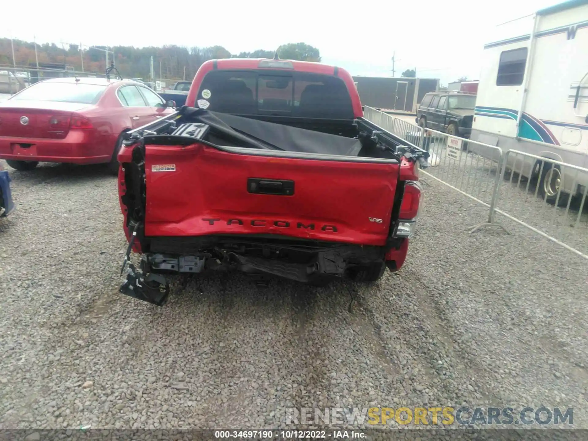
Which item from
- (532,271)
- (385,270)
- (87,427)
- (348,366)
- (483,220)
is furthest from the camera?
(483,220)

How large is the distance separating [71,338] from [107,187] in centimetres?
443

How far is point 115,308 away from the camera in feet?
11.8

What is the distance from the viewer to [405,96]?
38.5m

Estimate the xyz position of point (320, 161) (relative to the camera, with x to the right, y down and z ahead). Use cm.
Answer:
(18, -40, 299)

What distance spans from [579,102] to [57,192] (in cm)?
814

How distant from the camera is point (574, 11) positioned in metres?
6.94

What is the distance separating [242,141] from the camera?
154 inches

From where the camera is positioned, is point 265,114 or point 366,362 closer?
point 366,362

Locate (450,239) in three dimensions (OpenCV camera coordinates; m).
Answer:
(2.08, 0.25, 5.82)

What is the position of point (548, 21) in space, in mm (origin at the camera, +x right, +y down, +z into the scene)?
(4434, -3462, 7625)

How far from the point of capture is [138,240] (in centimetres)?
326

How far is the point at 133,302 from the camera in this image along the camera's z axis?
373cm

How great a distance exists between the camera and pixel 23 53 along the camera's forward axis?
3186 centimetres

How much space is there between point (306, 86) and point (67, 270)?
3258 mm

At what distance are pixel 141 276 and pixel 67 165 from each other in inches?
249

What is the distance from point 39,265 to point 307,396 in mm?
3034

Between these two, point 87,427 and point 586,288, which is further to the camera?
point 586,288

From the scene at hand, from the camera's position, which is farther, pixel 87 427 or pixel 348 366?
pixel 348 366

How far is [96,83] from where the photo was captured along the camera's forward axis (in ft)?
25.3

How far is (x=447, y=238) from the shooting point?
5836 mm

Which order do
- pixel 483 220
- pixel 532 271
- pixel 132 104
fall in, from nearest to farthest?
1. pixel 532 271
2. pixel 483 220
3. pixel 132 104

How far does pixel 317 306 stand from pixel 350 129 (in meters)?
2.36
